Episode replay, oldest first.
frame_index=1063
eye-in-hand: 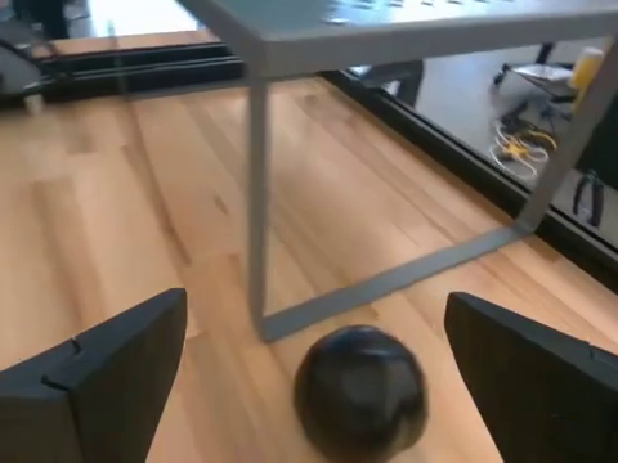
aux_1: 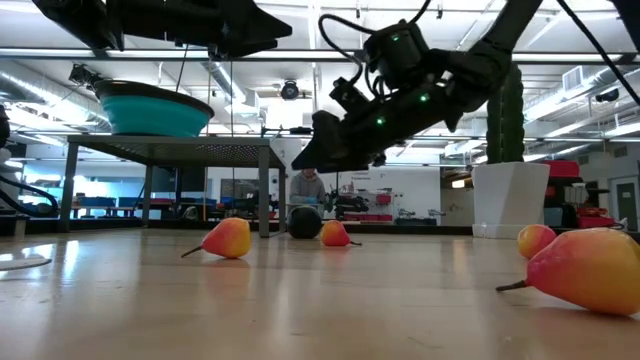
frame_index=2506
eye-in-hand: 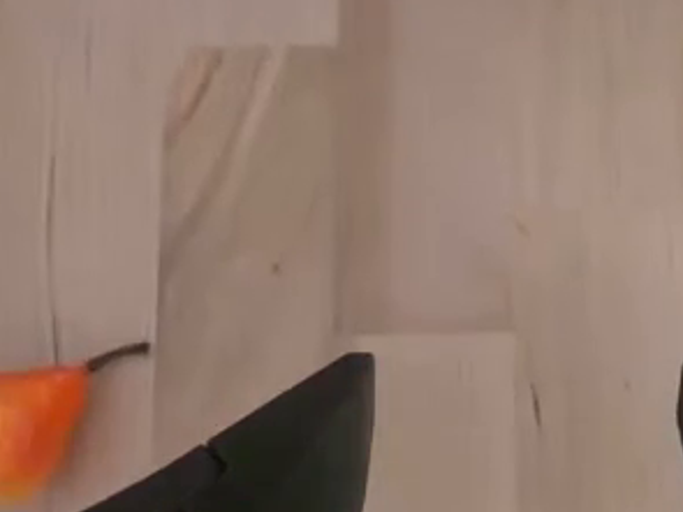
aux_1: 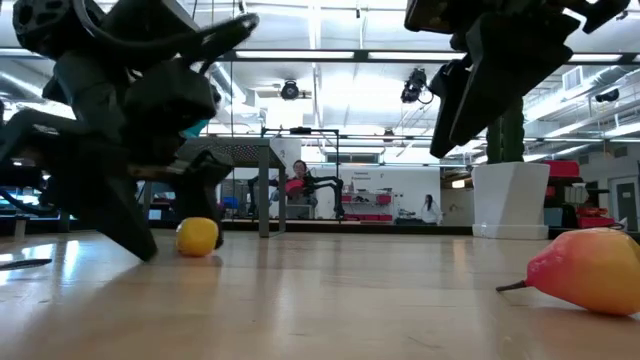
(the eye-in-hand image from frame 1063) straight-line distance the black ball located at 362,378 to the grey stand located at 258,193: 0.083 meters.
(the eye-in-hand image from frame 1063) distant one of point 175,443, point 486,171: Point 486,171.
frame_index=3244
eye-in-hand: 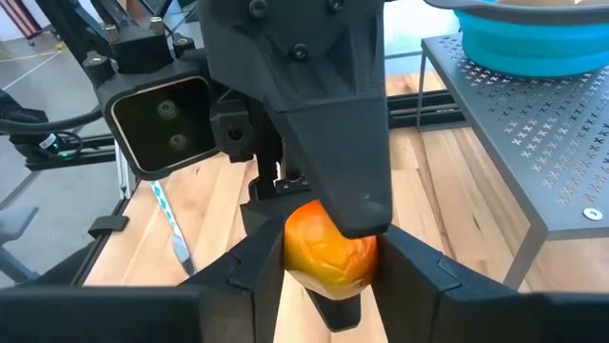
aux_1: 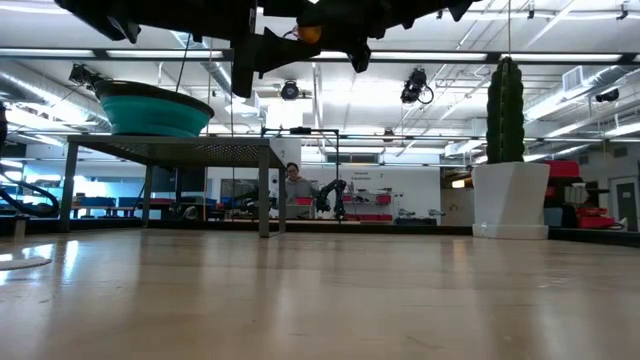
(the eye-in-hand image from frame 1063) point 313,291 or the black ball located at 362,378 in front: The black ball located at 362,378.
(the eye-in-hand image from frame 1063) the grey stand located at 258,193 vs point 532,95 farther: Point 532,95.
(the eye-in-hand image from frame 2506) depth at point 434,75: 0.202 meters.
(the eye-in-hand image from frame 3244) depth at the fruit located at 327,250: 0.082 meters.
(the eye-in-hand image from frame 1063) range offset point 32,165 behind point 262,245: 0.132 meters.
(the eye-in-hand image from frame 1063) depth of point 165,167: 0.326 meters.
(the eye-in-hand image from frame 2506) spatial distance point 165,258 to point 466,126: 0.086 meters.
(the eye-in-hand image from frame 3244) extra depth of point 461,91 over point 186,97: 0.182 meters.
